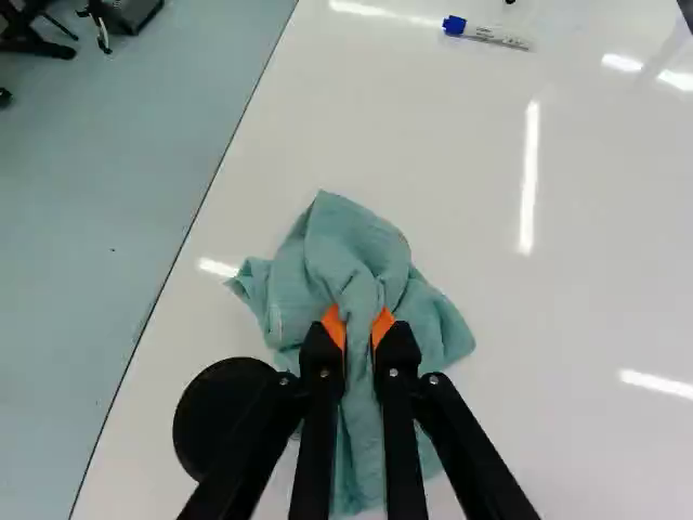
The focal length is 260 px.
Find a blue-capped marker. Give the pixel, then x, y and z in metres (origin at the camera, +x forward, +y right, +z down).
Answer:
[487, 34], at (0.333, 0.176, -0.316)

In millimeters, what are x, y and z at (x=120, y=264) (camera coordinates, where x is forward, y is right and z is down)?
(1031, -946, -28)

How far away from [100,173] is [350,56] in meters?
1.45

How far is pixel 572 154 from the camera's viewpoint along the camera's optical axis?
0.918 feet

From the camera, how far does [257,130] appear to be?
0.932ft

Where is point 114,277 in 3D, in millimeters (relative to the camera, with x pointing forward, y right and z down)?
(1014, -957, 24)

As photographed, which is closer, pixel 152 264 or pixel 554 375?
pixel 554 375

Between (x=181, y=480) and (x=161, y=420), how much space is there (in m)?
0.04

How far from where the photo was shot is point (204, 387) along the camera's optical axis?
0.20 m

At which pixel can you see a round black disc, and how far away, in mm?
(222, 417), 196 mm

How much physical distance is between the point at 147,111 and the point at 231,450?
178.3 centimetres

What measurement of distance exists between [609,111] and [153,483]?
58.7cm

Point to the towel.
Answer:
[353,244]

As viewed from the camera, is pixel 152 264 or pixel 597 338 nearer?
pixel 597 338

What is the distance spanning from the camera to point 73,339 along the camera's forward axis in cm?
93.6

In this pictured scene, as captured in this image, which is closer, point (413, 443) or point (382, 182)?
point (413, 443)

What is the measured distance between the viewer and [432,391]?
0.386 feet

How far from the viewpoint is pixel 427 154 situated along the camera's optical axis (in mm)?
277

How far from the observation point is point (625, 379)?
0.681 feet

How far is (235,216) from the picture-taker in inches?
9.88
